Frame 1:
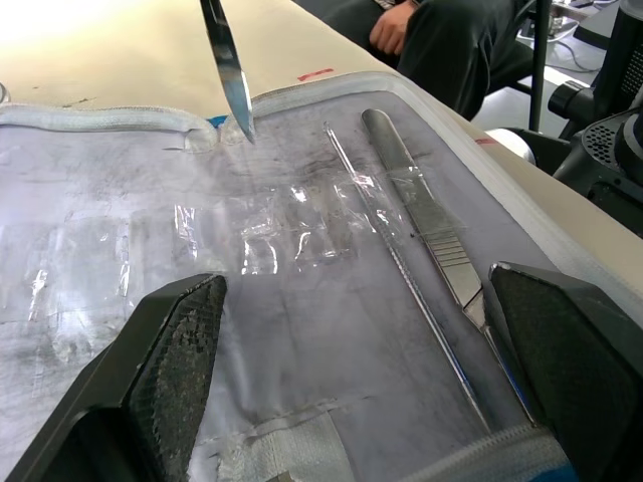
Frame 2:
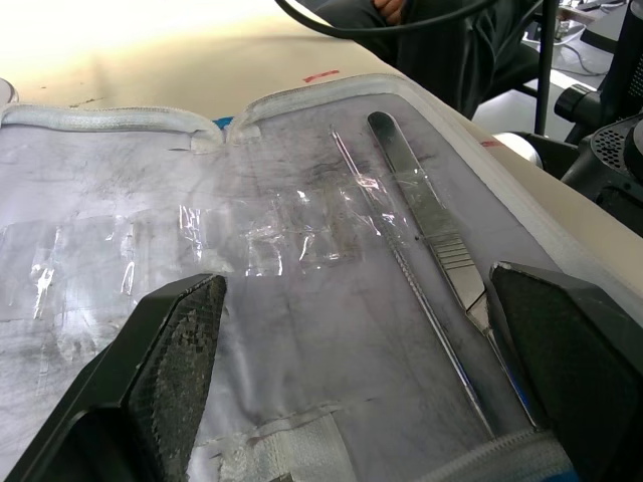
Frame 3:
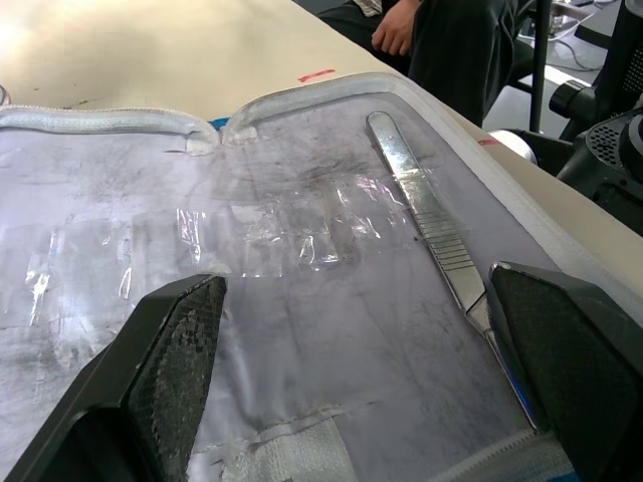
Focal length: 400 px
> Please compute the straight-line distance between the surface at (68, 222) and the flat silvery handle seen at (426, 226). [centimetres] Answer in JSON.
{"result_cm": 10.7}
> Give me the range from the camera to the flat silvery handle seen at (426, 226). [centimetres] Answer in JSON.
{"result_cm": 11.5}
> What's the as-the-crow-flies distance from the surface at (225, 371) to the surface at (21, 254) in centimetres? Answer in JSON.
{"result_cm": 7.1}
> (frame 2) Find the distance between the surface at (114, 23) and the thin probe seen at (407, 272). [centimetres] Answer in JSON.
{"result_cm": 30.1}
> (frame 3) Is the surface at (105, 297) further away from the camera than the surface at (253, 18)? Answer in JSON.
{"result": false}
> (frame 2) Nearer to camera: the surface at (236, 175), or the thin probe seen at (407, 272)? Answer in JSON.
{"result": "thin probe seen at (407, 272)"}
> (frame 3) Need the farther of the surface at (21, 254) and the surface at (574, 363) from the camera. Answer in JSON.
{"result": "surface at (21, 254)"}
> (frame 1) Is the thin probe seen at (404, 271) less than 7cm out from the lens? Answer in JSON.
{"result": false}
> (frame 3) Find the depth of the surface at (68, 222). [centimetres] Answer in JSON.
{"result_cm": 12.0}
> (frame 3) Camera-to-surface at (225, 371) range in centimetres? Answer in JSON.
{"result_cm": 9.0}
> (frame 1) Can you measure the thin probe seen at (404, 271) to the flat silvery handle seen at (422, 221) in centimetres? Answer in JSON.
{"result_cm": 1.9}
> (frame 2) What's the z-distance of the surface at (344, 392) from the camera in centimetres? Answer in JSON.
{"result_cm": 8.5}
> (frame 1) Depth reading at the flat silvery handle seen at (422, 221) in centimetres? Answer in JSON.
{"result_cm": 11.7}
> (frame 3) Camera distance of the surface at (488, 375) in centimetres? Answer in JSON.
{"result_cm": 8.6}
